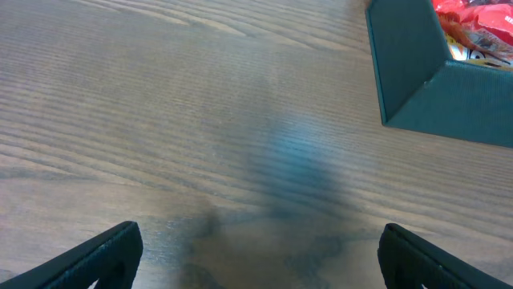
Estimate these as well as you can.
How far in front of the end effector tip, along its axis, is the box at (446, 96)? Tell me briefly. Looks like 12.1 cm.
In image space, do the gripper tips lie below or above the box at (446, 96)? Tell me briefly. In the photo, the gripper tips are below the box at (446, 96).
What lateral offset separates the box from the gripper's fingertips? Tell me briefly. That's 14.3 cm to the right.
